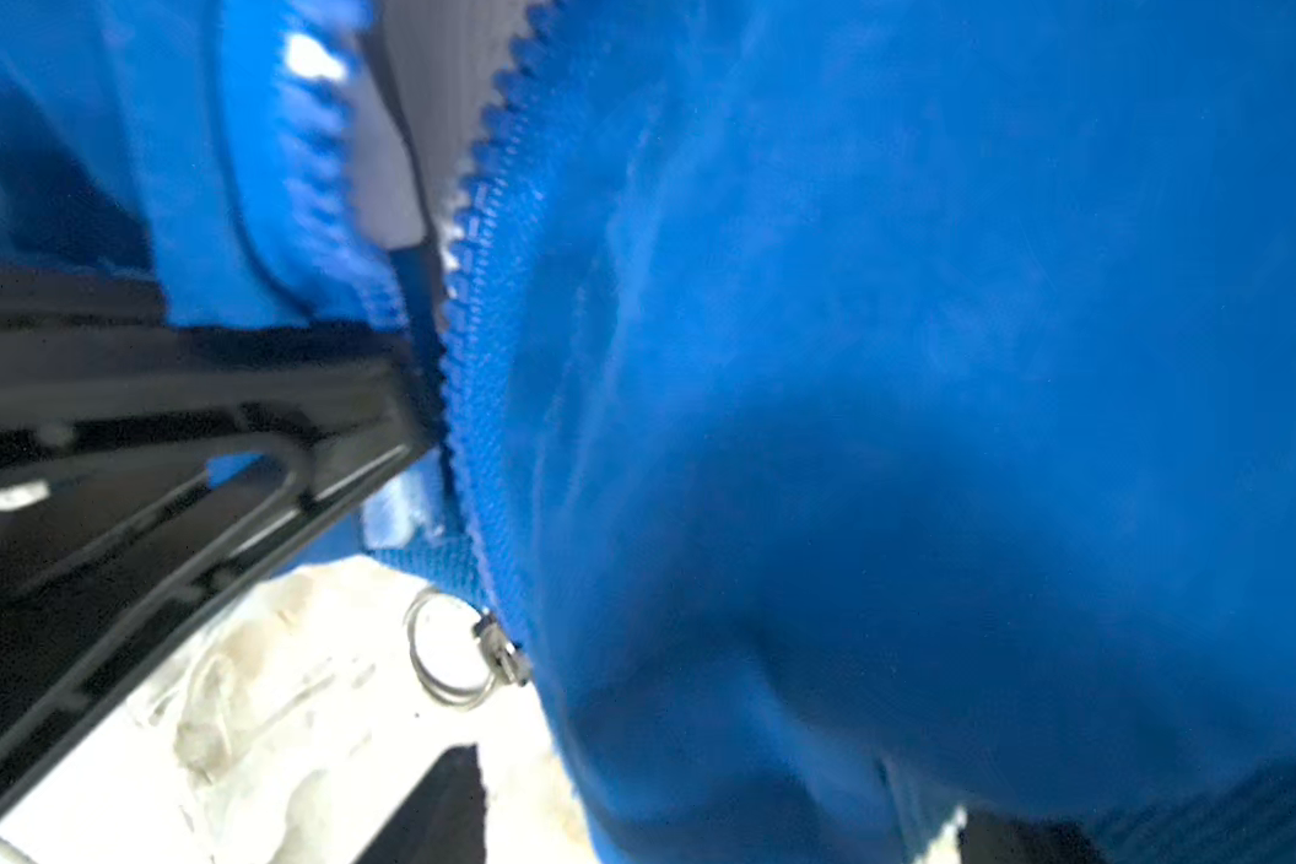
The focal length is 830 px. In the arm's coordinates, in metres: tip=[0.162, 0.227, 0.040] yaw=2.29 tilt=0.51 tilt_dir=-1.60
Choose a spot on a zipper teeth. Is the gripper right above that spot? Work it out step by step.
Zipper teeth: pixel (469, 362)
Going straight down, the gripper lands at: (791, 664)
Offset right in the picture ≈ -0.026 m
Offset up in the picture ≈ 0.046 m
Picture right, in the arm's axes = (cos(yaw), sin(yaw)) = (cos(2.29), sin(2.29)) = (-0.659, 0.752)
Picture up, in the arm's axes = (-sin(yaw), cos(yaw)) = (-0.752, -0.659)
Move = offset right · picture right + offset up · picture up = -0.026 · (-0.659, 0.752) + 0.046 · (-0.752, -0.659) = (-0.017, -0.050) m
Target = tip + move = (0.162, 0.227) + (-0.017, -0.050) = (0.145, 0.177) m
Distance to move = √((-0.017)² + (-0.050)²) = 0.053 m
Lined up (within 0.02 m)? 0.053 ≥ 0.02, so no
